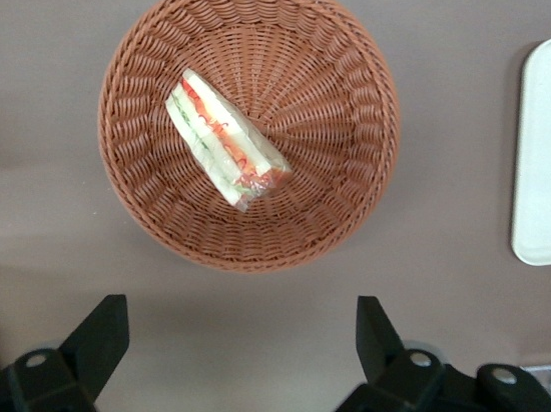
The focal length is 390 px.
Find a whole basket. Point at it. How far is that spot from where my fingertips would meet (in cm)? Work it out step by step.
Where the fingertips would meet: at (245, 301), depth ≈ 16.3 cm
Whole basket: at (269, 41), depth ≈ 39.3 cm
Forward = object depth - fingertip depth = 39.3 - 16.3 = 23.0 cm
Right of the fingertips ≈ 0.8 cm
Down from the fingertips ≈ -19.0 cm
Distance = sqrt(forward^2 + right^2 + down^2) = sqrt(23.0^2 + 0.8^2 + (-19.0)^2) = 29.8 cm
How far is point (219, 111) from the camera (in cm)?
34.2
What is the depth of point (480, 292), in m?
0.492
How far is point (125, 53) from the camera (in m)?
0.352
